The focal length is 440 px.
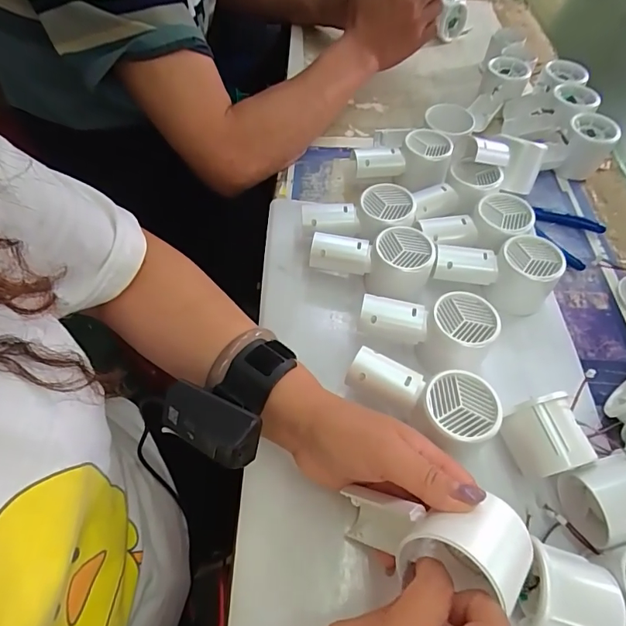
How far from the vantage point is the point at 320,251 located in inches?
16.28

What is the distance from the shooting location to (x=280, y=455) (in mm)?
337

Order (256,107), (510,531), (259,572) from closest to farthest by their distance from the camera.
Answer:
1. (510,531)
2. (259,572)
3. (256,107)

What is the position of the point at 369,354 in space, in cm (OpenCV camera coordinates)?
(4.5, 3.3, 34.9)

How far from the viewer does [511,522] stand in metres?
0.254

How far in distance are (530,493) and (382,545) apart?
127mm

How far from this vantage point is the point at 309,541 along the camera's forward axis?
0.316 metres

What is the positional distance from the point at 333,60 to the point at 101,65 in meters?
0.275

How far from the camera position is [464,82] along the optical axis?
684mm

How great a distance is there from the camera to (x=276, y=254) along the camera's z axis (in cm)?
44.9

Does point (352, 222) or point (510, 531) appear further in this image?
point (352, 222)

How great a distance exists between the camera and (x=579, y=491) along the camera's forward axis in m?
0.324

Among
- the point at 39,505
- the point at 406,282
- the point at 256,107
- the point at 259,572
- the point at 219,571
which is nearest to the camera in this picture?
the point at 39,505

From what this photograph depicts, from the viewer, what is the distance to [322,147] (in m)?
0.564

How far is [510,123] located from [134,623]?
665 mm

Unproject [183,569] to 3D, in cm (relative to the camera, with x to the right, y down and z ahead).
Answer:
(-11.2, 22.2, 38.3)

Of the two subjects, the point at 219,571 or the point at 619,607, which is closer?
the point at 619,607

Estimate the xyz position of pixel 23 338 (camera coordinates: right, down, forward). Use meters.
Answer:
(-0.136, 0.012, 0.207)

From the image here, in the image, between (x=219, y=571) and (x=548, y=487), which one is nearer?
(x=548, y=487)

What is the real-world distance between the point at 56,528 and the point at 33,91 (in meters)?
0.557

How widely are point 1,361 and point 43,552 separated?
93 millimetres

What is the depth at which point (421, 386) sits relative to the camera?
1.095 ft

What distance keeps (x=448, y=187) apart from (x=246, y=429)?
1.110 ft
